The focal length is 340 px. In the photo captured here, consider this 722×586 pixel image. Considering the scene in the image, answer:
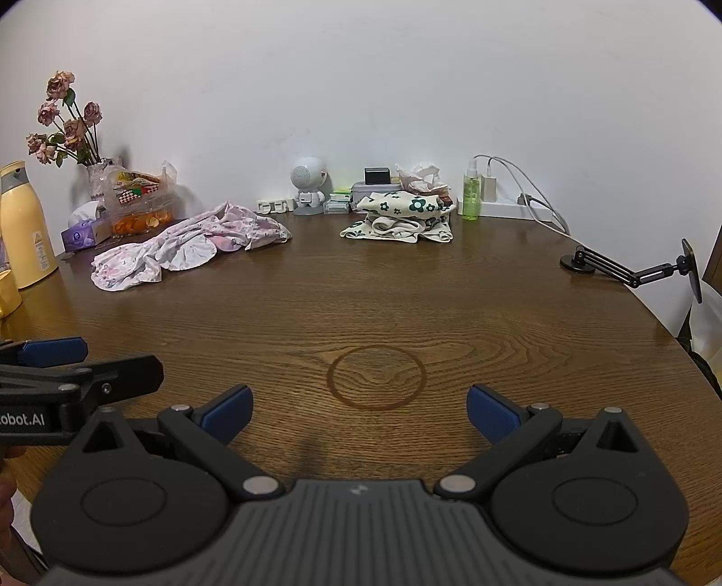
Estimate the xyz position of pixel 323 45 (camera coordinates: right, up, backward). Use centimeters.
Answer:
(-8.7, 59.4, -58.8)

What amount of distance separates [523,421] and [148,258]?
0.54 m

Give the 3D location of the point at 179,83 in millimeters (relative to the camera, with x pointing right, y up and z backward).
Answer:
(-496, 611, -664)

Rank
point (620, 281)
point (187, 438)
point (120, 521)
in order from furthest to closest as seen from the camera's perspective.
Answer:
point (620, 281) → point (187, 438) → point (120, 521)

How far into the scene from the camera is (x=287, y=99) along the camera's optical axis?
0.67 meters

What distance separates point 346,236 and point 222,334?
30.3 centimetres

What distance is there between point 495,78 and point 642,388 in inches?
26.44

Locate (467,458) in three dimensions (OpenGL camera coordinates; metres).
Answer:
(0.064, -0.091, -0.182)

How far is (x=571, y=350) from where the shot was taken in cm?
26.2

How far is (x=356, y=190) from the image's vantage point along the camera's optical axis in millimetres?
688

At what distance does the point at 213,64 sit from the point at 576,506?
0.98 m

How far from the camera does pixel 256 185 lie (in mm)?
785

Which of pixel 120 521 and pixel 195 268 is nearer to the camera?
pixel 120 521

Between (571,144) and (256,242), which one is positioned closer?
(256,242)

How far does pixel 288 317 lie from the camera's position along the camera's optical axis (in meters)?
0.34

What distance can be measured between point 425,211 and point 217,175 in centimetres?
59.1

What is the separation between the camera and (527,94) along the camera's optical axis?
1.850ft

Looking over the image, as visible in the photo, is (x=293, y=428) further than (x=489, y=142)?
No

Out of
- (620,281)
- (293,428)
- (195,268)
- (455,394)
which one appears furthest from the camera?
(195,268)

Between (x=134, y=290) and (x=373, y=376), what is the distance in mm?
404

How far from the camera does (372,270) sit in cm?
43.4

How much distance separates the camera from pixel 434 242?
518 millimetres

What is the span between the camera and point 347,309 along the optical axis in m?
0.35
